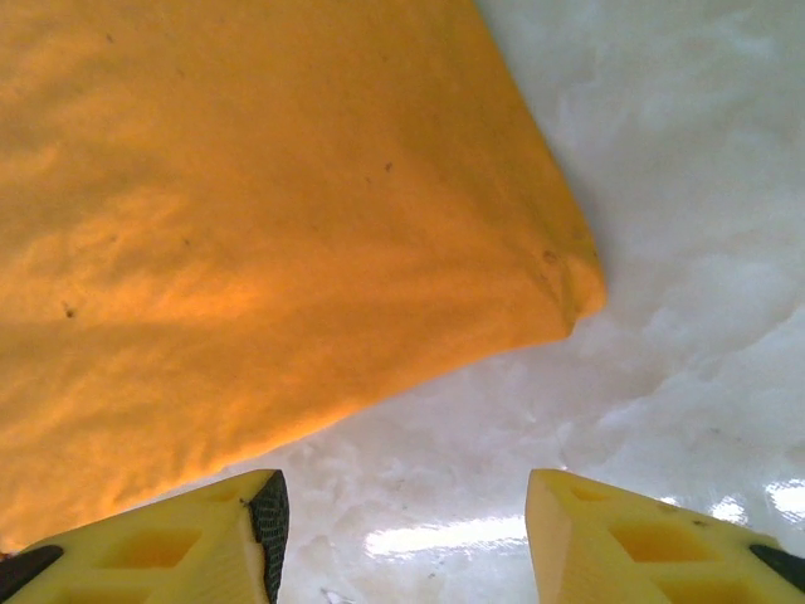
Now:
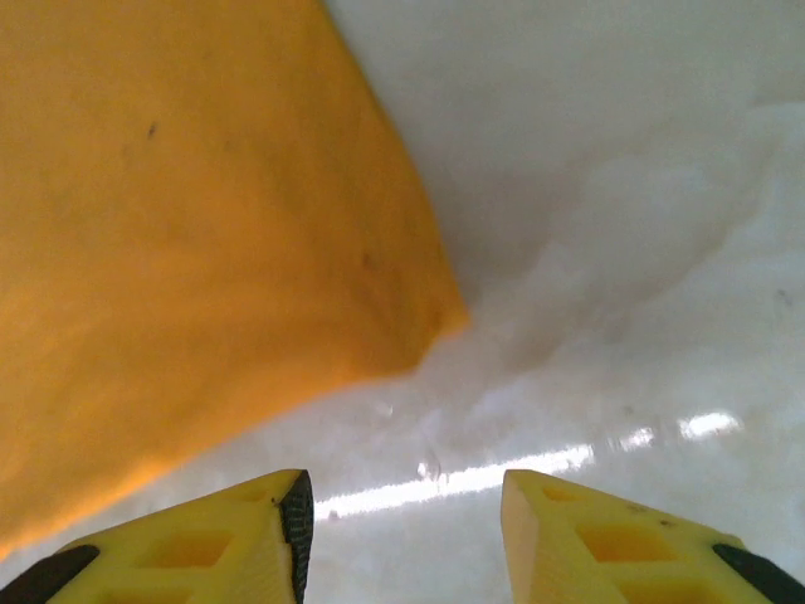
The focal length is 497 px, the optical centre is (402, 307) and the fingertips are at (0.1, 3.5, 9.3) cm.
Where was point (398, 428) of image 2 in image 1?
[539, 433]
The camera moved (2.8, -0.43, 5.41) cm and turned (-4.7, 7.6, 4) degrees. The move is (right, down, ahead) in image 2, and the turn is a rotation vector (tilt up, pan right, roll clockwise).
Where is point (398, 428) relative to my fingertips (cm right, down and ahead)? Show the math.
Match in image 1: (539, 433)
Lens distortion: small
Corrected for the turn = (539, 433) rotated by (4.7, -7.6, -4) degrees = (475, 380)
Shift in x = 475 - 398 = 77 px
Pixels from centre = 475 - 402 = 73 px
Depth = (focal length × move right - pixels from centre × move ahead) / shift = (497 × 2.8 - 73 × 5.41) / 77 = (1391.6 - 394.93) / 77 = 996.67 / 77 = 12.9 cm
Right of the camera = (x - centre x) × depth / focal length = (398 - 402) × 12.9 / 497 = -0.1 cm
Down from the camera = (y - centre y) × depth / focal length = (428 - 307) × 12.9 / 497 = 3.1 cm
Offset = (right, down, depth) - fingertips = (-0.1, 3.1, 12.9) - (0.1, 3.5, 9.3) = (-0.2, -0.4, 3.6) cm
If I closed now, would that point be between the fingertips? no
